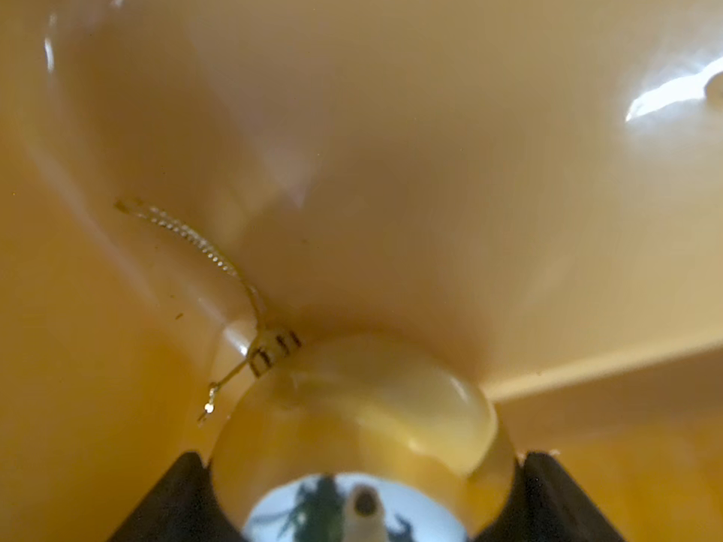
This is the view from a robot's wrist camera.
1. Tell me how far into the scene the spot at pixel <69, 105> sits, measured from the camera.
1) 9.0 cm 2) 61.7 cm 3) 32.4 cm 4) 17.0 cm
1
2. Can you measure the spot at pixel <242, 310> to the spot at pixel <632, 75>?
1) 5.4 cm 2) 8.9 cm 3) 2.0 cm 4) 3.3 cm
2
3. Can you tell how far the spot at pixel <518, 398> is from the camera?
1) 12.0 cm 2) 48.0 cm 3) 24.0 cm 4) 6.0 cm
1
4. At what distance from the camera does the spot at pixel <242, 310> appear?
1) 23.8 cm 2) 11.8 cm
2
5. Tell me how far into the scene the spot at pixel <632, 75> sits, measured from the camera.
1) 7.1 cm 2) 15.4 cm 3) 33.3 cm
1
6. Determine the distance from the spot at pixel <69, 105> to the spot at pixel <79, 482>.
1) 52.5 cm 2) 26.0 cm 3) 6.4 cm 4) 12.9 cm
3
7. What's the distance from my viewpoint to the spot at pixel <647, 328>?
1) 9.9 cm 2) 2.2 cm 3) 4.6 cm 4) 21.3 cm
1
